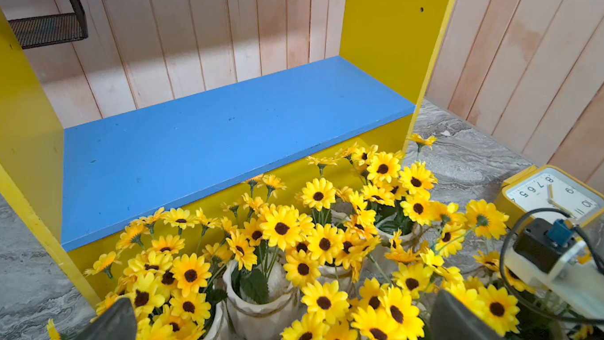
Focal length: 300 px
- Say the move that gets the fingers lined up with the white ribbed pot seen at 261,309. [inches]
- Left by 0.9 inches; down by 7.7 inches
- Would moving the gripper 7 inches in its pointing direction leave it still before the white ribbed pot seen at 261,309? Answer yes or no.
- No
